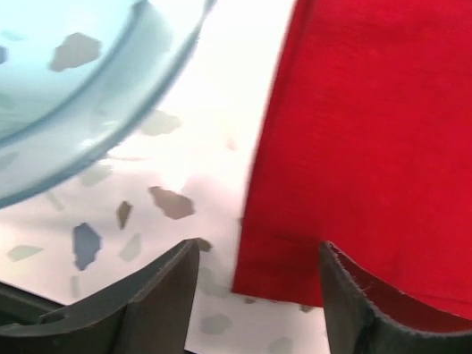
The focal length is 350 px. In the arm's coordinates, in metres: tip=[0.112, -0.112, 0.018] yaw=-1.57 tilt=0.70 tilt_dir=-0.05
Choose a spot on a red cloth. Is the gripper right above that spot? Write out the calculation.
Red cloth: pixel (408, 147)
Where the gripper would land: (256, 244)
Offset right in the image ≈ 0.068 m
Offset up in the image ≈ 0.044 m
Image right, in the arm's axes = (cos(yaw), sin(yaw)) = (cos(-1.57), sin(-1.57)) = (0.001, -1.000)
Image up, in the arm's axes = (-sin(yaw), cos(yaw)) = (1.000, 0.001)
Move = offset right * image right + offset up * image up = 0.068 * (0.001, -1.000) + 0.044 * (1.000, 0.001) = (0.044, -0.068) m
Target = tip + move = (0.112, -0.112) + (0.044, -0.068) = (0.156, -0.180) m
Length of the move = sqrt(0.044^2 + (-0.068)^2) = 0.081 m
Lined up (within 0.02 m)? 0.081 >= 0.02, so no
